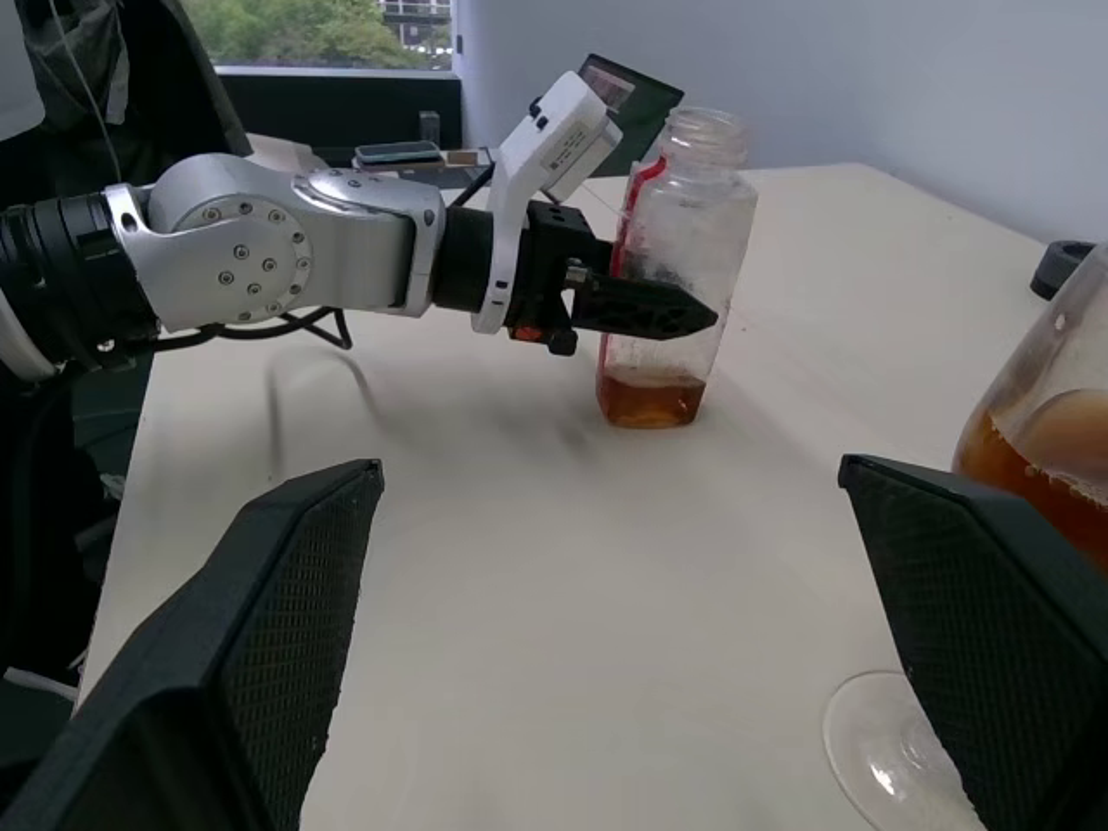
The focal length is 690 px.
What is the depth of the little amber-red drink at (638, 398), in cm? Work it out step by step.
Actual span ≈ 5.5 cm
Edges: (598, 395), (698, 403)
Span in pixels = √((698 − 598)² + (403 − 395)²) = 100 px
Distance from the camera = focal length × actual span ÷ span in pixels = 690 × 5.5 ÷ 100 = 38.0 cm
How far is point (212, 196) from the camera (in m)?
0.26
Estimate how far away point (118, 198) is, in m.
0.27
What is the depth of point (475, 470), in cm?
33.2
